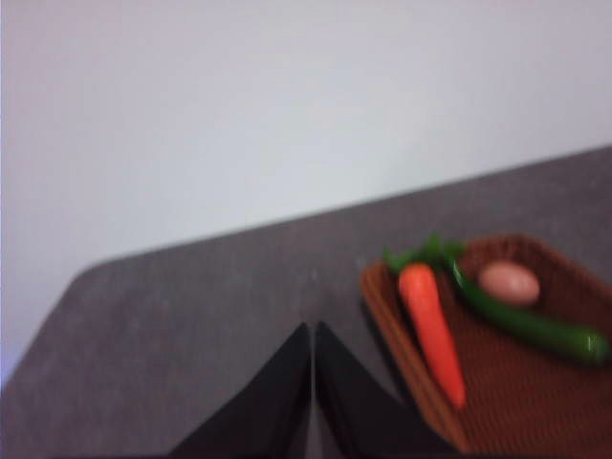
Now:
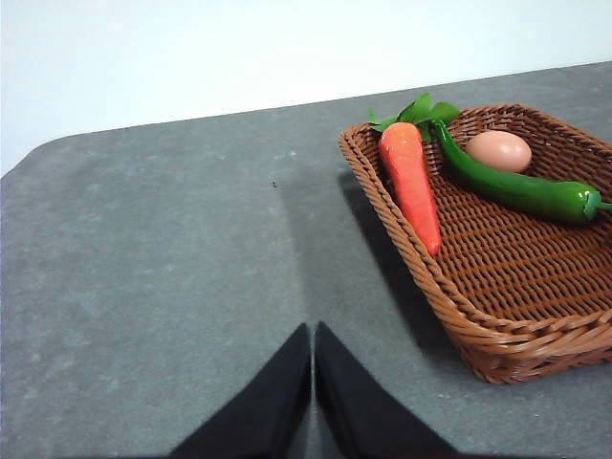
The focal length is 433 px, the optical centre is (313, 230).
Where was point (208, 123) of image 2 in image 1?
[233, 241]
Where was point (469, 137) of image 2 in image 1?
[478, 265]
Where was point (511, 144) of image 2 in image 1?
[519, 278]
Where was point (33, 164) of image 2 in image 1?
[76, 298]
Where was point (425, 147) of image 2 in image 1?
[439, 283]
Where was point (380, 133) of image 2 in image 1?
[396, 273]
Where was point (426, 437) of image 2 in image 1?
on the gripper
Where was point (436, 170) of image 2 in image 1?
[452, 300]
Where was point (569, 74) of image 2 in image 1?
[566, 166]
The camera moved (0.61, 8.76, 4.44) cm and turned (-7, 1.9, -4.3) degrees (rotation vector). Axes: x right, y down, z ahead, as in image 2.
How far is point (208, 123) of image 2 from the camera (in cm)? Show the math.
In image 1: (233, 241)
Lens distortion: small
Corrected for the turn = (233, 241) rotated by (7, -1.9, 4.3) degrees = (219, 181)
Parallax in y = 181 - 123 = 58 px
Pixels from centre = 181 - 230 = -49 px
Depth = (focal length · move down - pixels from centre · move ahead) / parallax = (433 · 8.76 - (-49) · 4.44) / 58 = (3793.08 - (-217.56)) / 58 = 4010.64 / 58 = 69.1 cm
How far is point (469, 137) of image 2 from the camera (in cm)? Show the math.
In image 1: (478, 265)
Lens distortion: small
Corrected for the turn = (478, 265) rotated by (7, -1.9, 4.3) degrees = (460, 224)
Parallax in y = 224 - 137 = 87 px
Pixels from centre = 224 - 230 = -6 px
Depth = (focal length · move down - pixels from centre · move ahead) / parallax = (433 · 8.76 - (-6) · 4.44) / 87 = (3793.08 - (-26.64)) / 87 = 3819.72 / 87 = 43.9 cm
